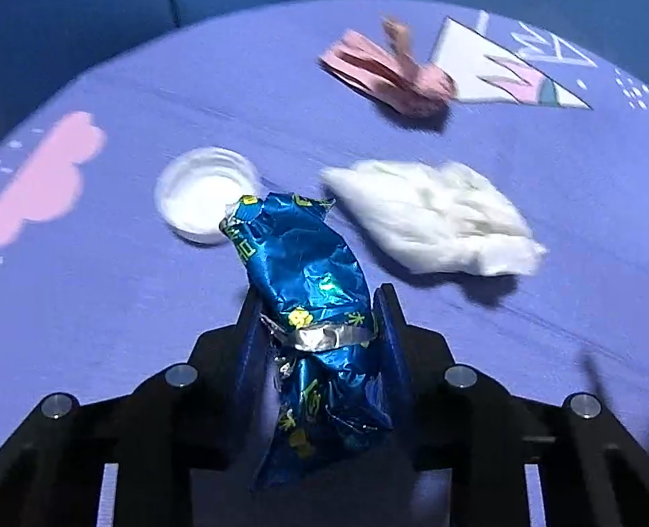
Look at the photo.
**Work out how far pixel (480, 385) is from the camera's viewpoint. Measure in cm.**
7.7 cm

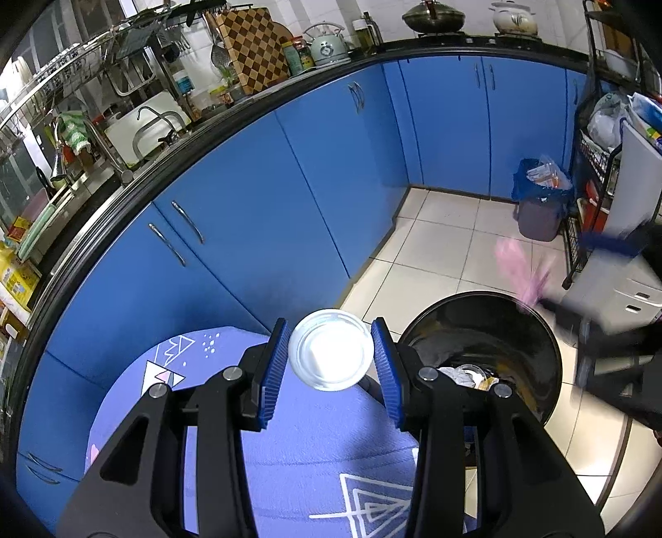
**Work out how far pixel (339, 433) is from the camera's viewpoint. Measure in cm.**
18.4 cm

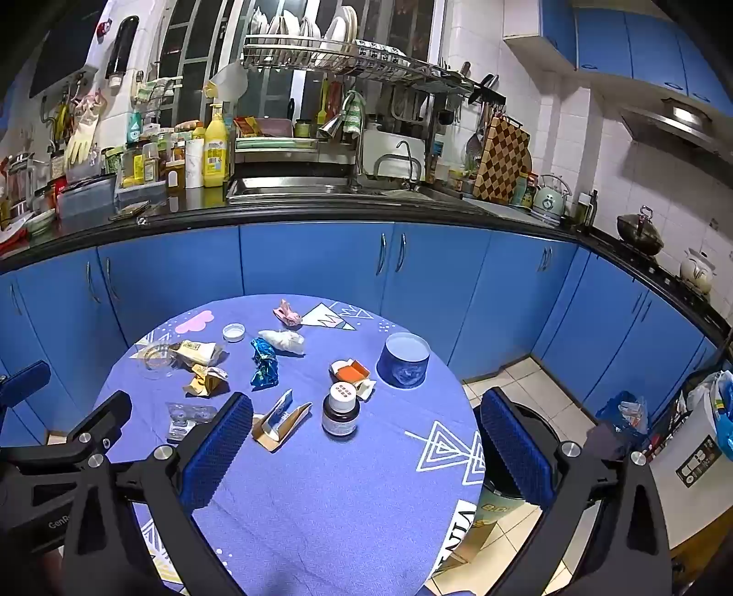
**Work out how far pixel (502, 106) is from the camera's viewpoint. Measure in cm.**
108.9 cm

